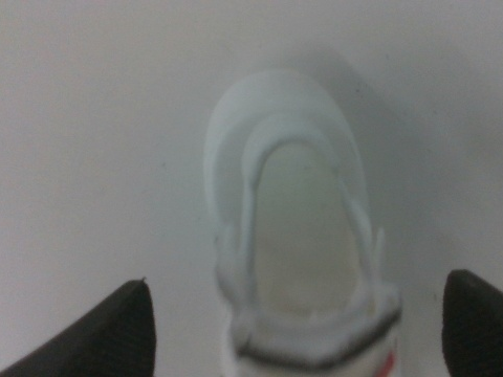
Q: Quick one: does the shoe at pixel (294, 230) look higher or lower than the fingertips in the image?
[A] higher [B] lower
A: A
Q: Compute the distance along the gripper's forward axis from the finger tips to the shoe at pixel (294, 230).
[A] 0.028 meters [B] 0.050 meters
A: B
